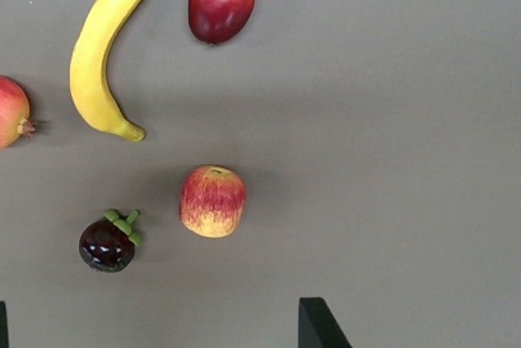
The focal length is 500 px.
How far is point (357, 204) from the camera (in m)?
0.555
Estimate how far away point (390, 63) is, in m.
0.512
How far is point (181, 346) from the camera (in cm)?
61.5
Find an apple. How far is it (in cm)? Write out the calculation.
Pixel: (213, 200)
Endpoints: (206, 237), (218, 166)
Apparent span = √((218 − 206)² + (237 − 166)²) = 72 px
Physical span ≈ 7.5 cm
Distance from the camera = focal length × physical span / apparent span = 500 × 7.5 / 72 = 52.1 cm
